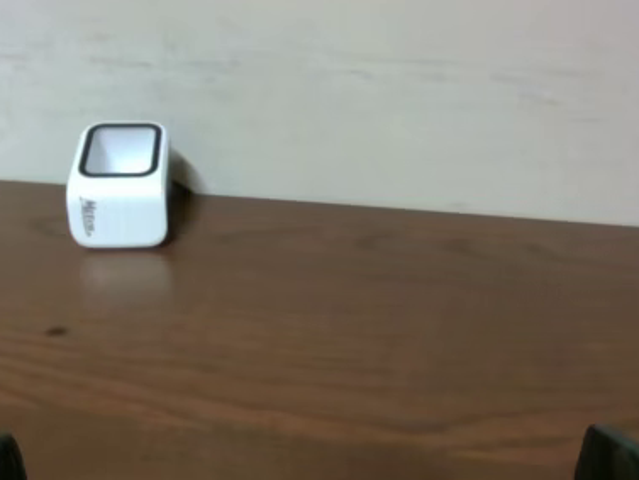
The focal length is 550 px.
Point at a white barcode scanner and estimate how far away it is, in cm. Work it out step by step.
Pixel: (117, 182)
Edges: (68, 184), (168, 184)
Size in the image = 168 - 68 = 100 px
True size ≈ 8.7 cm
Depth = focal length * true size / size in the image = 550 * 8.7 / 100 = 47.9 cm
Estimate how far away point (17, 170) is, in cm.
64.0
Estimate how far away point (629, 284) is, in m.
0.473
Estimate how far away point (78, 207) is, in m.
0.478
